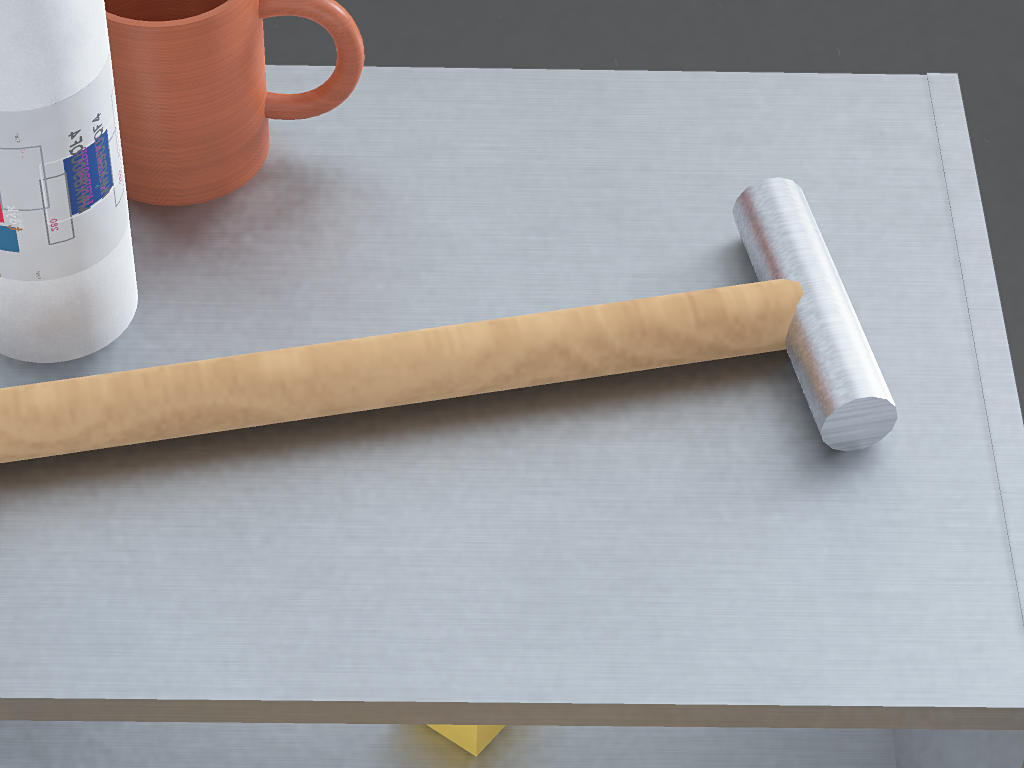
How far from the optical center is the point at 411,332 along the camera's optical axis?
2.910ft

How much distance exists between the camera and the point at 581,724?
2.691ft

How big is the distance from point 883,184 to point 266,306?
23.8cm

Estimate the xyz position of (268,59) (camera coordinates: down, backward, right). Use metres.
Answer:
(-0.337, -2.703, -0.253)

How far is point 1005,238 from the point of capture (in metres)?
2.54

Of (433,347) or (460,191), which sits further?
(460,191)

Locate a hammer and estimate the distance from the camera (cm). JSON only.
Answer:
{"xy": [501, 356], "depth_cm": 88.3}

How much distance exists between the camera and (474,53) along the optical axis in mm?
2717

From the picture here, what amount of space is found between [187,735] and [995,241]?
1.61m

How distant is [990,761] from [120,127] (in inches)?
14.94

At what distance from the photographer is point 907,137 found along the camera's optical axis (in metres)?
1.00

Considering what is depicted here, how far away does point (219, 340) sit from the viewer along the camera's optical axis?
3.003 ft

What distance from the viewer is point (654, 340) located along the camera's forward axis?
2.927ft

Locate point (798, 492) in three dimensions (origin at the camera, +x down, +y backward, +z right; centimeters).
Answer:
(3.6, -87.3, 9.6)

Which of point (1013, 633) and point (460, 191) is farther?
point (460, 191)

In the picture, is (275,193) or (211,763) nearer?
(275,193)

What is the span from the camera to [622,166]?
38.68 inches

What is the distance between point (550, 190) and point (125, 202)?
0.553 feet
